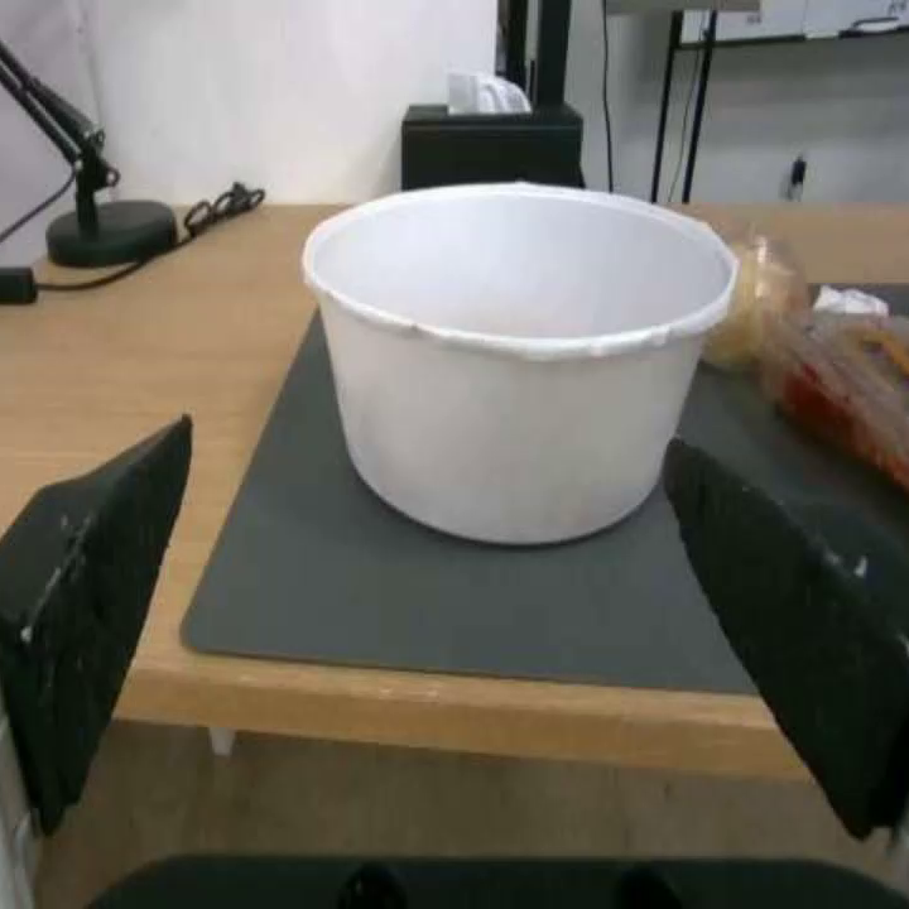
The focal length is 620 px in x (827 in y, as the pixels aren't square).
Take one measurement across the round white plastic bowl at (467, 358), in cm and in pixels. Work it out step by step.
Real size ≈ 17.2 cm
Edges: (326, 345), (692, 381)
Apparent size = √((692 - 326)² + (381 - 345)²) = 368 px
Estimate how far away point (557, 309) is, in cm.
41.8
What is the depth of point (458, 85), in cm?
71.2
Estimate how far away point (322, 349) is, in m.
0.48
